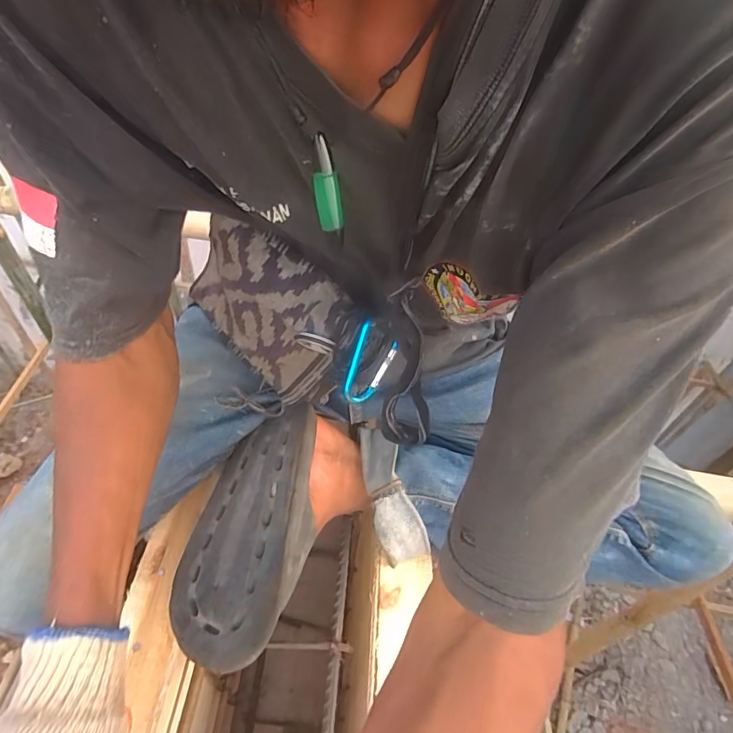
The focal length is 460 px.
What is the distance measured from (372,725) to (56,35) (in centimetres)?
34.5

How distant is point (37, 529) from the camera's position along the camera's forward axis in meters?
0.394

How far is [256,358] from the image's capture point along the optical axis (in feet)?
1.496

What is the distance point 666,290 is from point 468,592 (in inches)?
5.59

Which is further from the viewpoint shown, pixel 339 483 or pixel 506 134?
pixel 339 483

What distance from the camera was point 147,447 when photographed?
319 mm

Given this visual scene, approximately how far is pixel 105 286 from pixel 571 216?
0.869 feet

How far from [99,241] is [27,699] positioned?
0.243m

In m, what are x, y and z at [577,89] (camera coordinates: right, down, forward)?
(0.074, -0.096, 0.159)

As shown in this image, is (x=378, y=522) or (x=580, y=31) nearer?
(x=580, y=31)

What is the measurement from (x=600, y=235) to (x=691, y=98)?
1.76 inches

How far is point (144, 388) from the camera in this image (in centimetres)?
33.1

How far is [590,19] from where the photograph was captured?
146mm

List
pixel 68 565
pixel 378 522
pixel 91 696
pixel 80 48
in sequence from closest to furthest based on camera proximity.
pixel 80 48 < pixel 91 696 < pixel 68 565 < pixel 378 522

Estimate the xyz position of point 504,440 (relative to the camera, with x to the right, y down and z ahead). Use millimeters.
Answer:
(58, 31, 190)

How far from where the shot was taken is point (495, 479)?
18.9cm

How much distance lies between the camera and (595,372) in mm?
169

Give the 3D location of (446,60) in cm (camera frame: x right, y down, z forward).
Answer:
(3.0, -11.4, 17.0)

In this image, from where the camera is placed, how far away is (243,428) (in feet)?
1.510

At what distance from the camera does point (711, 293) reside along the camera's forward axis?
0.516 ft

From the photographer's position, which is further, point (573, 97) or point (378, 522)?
point (378, 522)

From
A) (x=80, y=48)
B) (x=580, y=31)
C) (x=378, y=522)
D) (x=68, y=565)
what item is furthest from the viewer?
(x=378, y=522)

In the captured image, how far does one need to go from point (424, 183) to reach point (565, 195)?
0.065 metres
